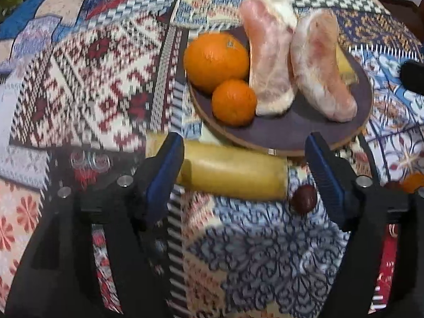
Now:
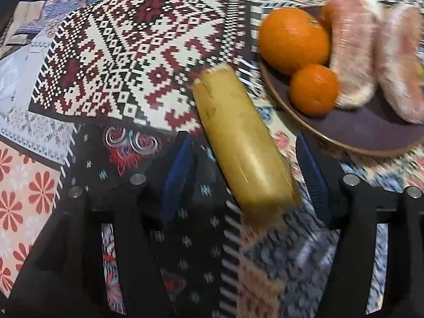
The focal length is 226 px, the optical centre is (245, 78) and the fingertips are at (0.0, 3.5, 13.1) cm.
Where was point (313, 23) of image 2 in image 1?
[230, 44]
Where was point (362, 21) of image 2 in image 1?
[277, 34]
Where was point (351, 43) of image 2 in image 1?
[267, 56]
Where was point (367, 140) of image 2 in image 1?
[293, 142]
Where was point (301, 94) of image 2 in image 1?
[220, 109]
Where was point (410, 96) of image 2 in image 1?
[331, 97]
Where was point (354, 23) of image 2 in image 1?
[269, 38]
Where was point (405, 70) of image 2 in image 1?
[323, 73]
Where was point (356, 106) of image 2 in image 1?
[276, 112]
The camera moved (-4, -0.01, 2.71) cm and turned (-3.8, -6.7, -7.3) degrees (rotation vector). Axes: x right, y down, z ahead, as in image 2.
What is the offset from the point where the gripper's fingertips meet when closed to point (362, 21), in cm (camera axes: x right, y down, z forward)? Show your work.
Match in image 1: (277, 34)
Lens distortion: too large to triangulate
Depth ≈ 16.4 cm
Right of the camera ≈ 9.7 cm
Down from the camera ≈ -4.7 cm
From the fingertips = (right, down, depth) - fingertips = (9.7, -4.7, 16.4) - (0.0, 3.5, 13.1) = (9.7, -8.2, 3.3) cm
Between the fingers? no
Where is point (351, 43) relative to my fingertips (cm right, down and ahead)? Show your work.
Match in image 1: (267, 56)
Lens distortion: too large to triangulate
Depth ≈ 16.7 cm
Right of the camera ≈ 8.6 cm
Down from the camera ≈ -2.9 cm
From the fingertips = (right, down, depth) - fingertips = (8.6, -2.9, 16.7) - (0.0, 3.5, 13.1) = (8.6, -6.4, 3.6) cm
Between the fingers? no
